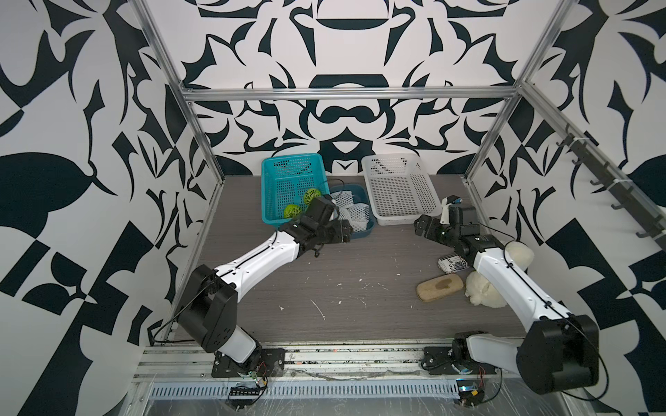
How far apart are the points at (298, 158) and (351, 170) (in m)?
0.259
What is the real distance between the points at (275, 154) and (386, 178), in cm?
51.8
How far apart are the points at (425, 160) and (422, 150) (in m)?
0.049
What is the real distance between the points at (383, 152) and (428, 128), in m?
0.208
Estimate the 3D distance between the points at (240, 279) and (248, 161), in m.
0.800
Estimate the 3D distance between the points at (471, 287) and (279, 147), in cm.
90.2
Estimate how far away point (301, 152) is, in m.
1.159
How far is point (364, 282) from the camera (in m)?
0.914
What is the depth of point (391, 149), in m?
1.174
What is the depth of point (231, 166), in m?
1.223
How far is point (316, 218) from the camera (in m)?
0.655
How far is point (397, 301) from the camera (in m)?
0.875
